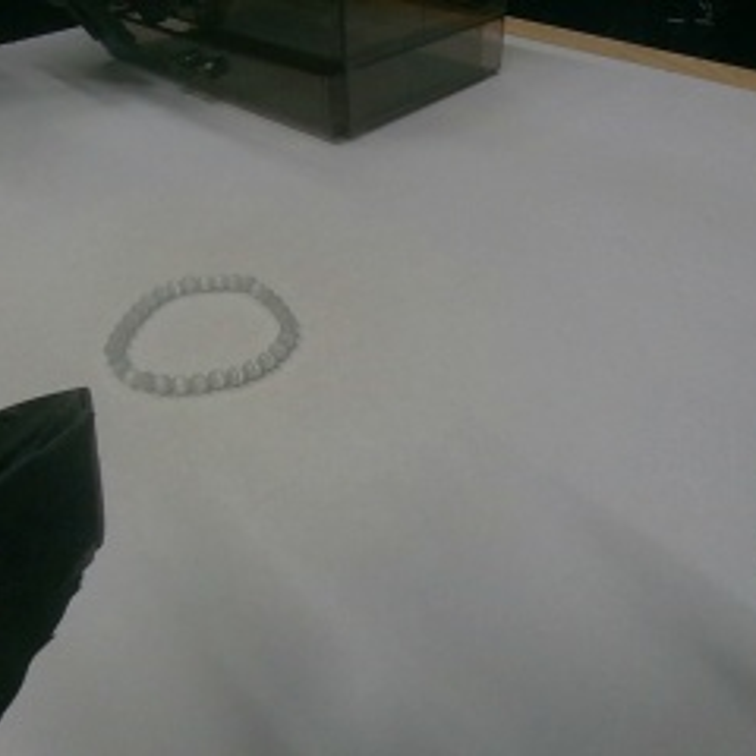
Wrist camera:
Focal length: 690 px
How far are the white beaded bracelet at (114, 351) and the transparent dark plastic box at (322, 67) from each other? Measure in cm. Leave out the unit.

19.3

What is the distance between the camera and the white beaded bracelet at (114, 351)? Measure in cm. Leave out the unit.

23.2

